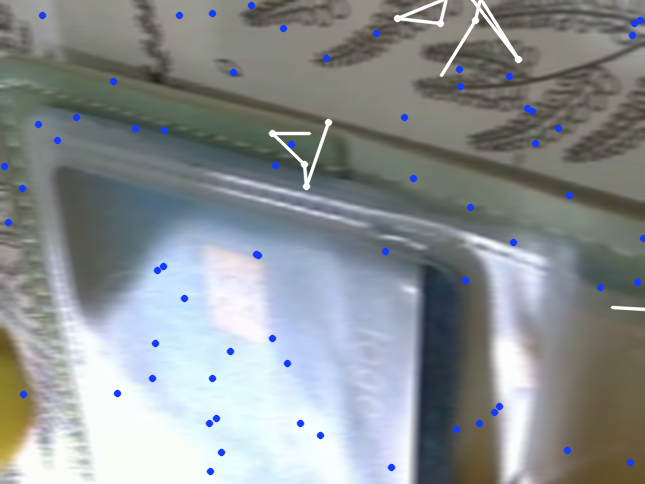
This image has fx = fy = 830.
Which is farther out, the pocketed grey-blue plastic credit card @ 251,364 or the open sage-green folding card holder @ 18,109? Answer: The open sage-green folding card holder.
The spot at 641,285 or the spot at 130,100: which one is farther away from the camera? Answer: The spot at 130,100.
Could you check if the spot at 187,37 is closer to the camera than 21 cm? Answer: Yep.
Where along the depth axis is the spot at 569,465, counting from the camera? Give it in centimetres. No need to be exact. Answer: 8 cm.
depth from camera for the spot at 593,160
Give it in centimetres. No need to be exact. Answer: 7 cm.
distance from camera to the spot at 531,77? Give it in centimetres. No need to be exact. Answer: 7 cm.
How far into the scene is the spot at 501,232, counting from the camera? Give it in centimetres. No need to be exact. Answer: 7 cm.
